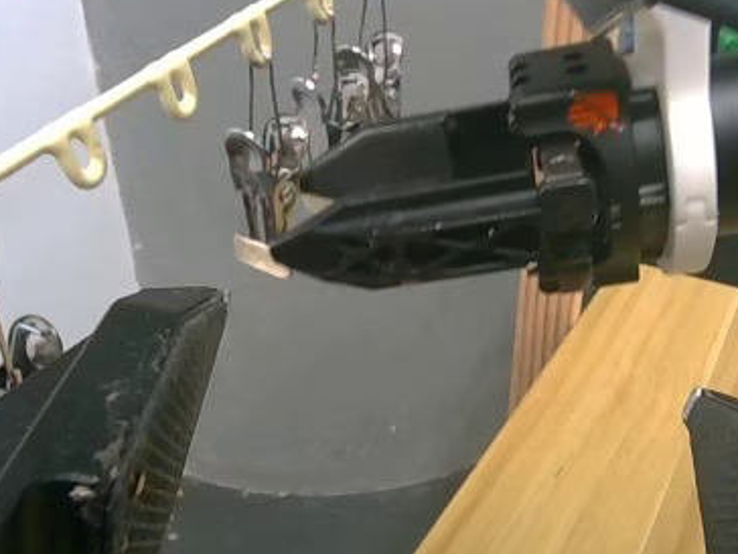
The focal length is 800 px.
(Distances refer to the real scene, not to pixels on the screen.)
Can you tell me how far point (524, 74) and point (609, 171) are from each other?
0.114 ft

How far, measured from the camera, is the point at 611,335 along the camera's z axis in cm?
50.5

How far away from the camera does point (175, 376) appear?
0.253 feet

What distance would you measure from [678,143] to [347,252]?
84 millimetres

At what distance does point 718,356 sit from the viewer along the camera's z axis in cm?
48.2

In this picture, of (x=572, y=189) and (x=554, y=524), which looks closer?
(x=572, y=189)

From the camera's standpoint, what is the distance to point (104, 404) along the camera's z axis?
0.070m

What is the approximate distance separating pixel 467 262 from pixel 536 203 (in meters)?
0.024

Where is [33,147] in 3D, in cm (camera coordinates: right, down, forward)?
(-5.7, -2.2, 14.1)

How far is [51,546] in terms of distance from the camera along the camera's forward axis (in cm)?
6.4

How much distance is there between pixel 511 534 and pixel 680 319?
21.1cm

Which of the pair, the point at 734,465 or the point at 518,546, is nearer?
the point at 734,465

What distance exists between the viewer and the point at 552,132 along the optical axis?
0.631 feet

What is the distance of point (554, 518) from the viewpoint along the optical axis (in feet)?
1.246

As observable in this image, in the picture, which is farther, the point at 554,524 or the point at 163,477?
the point at 554,524

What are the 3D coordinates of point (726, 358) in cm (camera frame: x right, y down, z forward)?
(22.7, 5.1, 49.7)

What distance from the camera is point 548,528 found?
37.5 centimetres

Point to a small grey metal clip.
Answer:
(262, 210)
